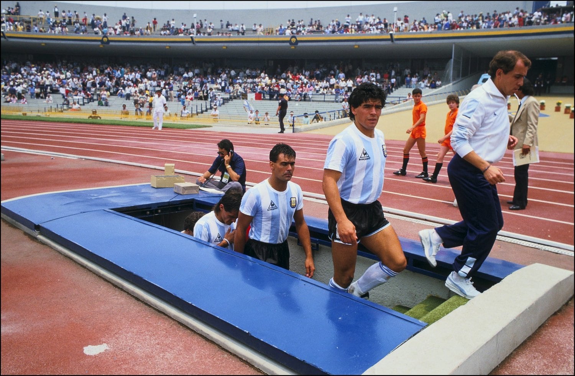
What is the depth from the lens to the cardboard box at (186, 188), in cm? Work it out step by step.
Opposite edges: (173, 188), (199, 188)
Actual size parallel to the image plane ≈ 34.5 cm
Apparent size = 199 - 173 = 26 px
Focal length ≈ 470 px
Distance from the camera = focal length × actual size / apparent size = 470 × 34.5 / 26 = 623.7 cm
